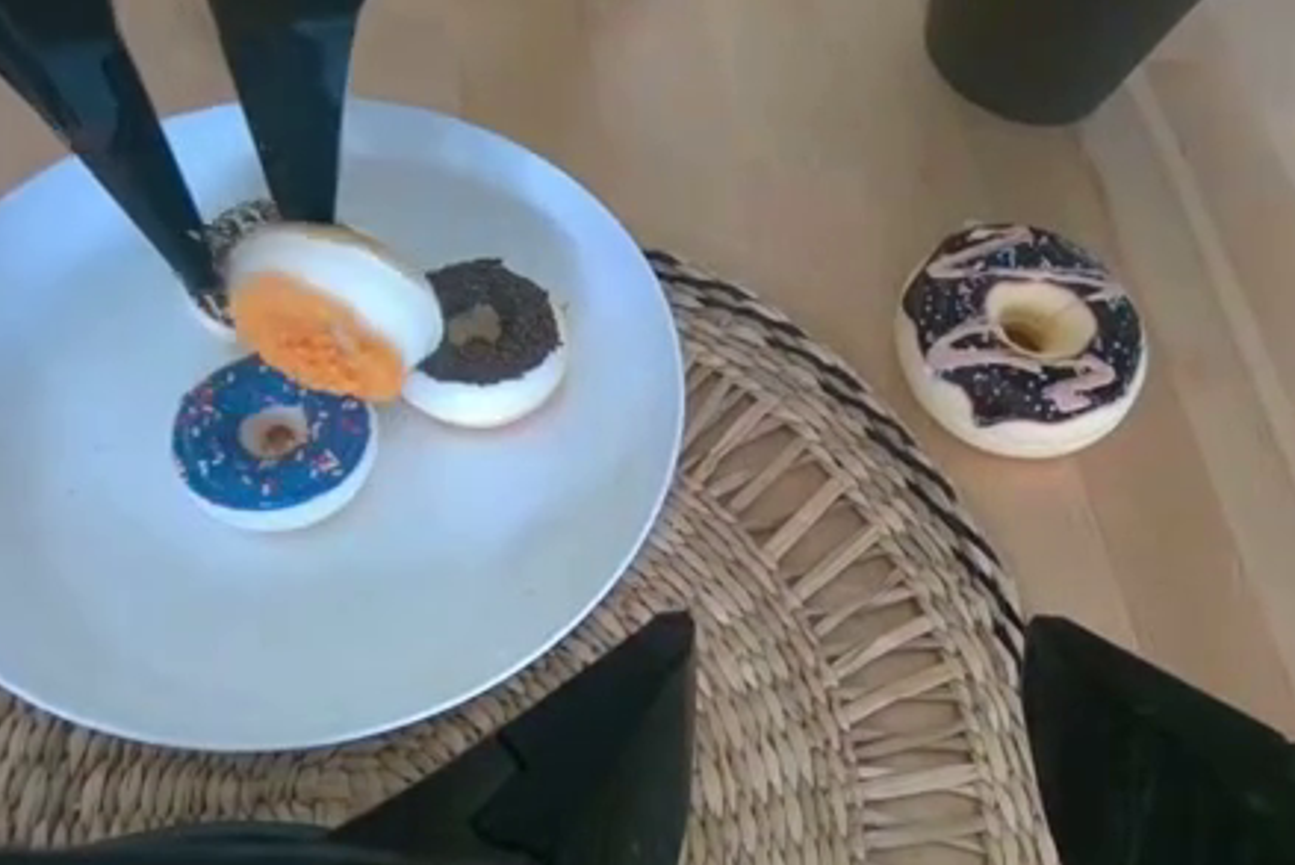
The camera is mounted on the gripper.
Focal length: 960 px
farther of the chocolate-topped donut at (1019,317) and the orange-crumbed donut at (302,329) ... chocolate-topped donut
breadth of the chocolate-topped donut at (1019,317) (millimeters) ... 78
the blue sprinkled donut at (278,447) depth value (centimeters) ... 24.4
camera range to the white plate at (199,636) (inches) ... 9.4
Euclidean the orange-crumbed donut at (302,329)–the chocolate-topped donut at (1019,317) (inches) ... 8.2
